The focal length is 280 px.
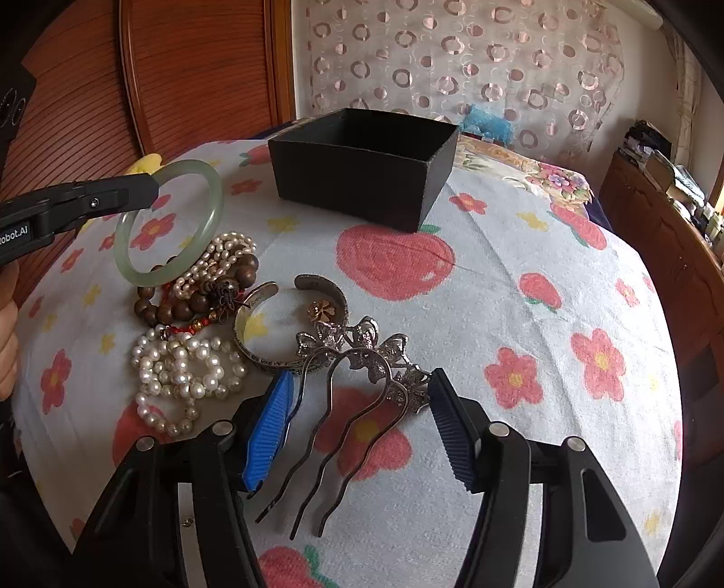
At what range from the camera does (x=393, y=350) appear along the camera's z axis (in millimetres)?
119

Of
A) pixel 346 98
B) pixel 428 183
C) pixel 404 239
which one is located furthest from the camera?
pixel 346 98

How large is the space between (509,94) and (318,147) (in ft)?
6.512

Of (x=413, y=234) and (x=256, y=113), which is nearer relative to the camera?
(x=413, y=234)

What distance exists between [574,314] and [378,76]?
212.5 centimetres

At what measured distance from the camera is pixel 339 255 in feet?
0.591

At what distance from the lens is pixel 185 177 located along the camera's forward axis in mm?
283

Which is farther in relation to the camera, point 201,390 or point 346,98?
point 346,98

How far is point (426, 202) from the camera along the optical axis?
7.37 inches

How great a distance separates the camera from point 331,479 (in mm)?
99

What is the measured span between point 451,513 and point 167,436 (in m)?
0.136

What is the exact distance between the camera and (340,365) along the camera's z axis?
0.132 metres

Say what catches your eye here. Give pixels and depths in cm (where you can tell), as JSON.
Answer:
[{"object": "silver cuff", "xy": [253, 343]}, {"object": "brown bead bracelet", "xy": [180, 307]}, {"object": "silver hair comb", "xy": [362, 362], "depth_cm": 11.8}, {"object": "pearl strand", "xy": [180, 367]}]

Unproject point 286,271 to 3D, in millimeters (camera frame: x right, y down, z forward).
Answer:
(-47, -21, 171)

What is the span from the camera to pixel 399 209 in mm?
182

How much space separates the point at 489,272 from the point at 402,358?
95 millimetres

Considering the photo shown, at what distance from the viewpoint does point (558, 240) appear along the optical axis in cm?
20.1

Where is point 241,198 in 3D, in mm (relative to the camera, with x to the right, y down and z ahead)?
(-112, -100, 233)
